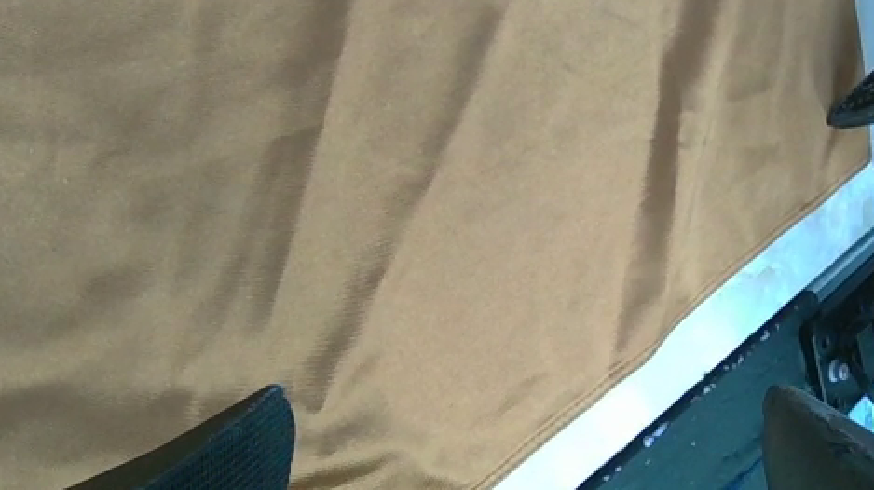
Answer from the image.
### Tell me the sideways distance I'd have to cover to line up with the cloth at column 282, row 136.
7.5 centimeters to the left

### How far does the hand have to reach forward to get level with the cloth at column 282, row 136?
11.6 centimeters

